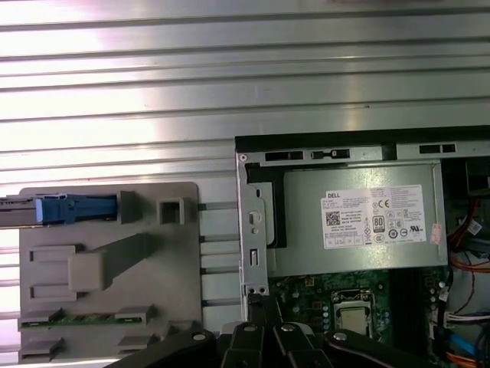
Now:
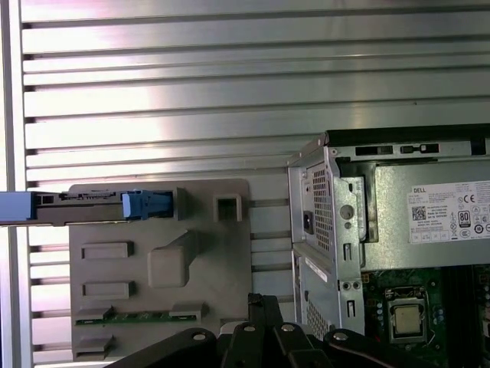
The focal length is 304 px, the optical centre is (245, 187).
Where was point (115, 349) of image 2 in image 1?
[64, 351]
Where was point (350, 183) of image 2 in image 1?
[257, 189]
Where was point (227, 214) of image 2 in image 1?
[175, 217]
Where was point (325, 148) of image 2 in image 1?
[236, 154]
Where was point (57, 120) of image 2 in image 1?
[8, 124]
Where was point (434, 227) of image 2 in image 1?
[348, 232]
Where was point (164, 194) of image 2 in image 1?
[105, 197]
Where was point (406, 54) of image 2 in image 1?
[358, 58]
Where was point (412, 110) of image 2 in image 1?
[363, 113]
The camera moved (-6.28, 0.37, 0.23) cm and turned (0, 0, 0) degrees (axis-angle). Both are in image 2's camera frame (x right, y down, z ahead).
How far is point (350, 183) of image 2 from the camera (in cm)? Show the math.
Same point in image 1: (257, 189)
Lens distortion: small
Without the rotation = (257, 189) rotated by (0, 0, 0) degrees = (257, 189)
Shift in x = 257 - 350 = -93 px
Pixels from centre = 257 - 245 = 12 px
Depth = (focal length * move right - pixels from centre * move ahead) / shift = (304 * (-6.28) - 12 * 0.23) / (-93) = (-1909.12 - 2.76) / (-93) = -1911.88 / (-93) = 20.6 cm
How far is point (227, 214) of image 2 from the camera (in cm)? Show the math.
Same point in image 1: (175, 217)
Lens distortion: small
Without the rotation = (175, 217) rotated by (0, 0, 0) degrees = (175, 217)
Shift in x = 175 - 227 = -52 px
Pixels from centre = 175 - 245 = -70 px
Depth = (focal length * move right - pixels from centre * move ahead) / shift = (304 * (-6.28) - (-70) * 0.23) / (-52) = (-1909.12 - (-16.1)) / (-52) = -1893.02 / (-52) = 36.4 cm
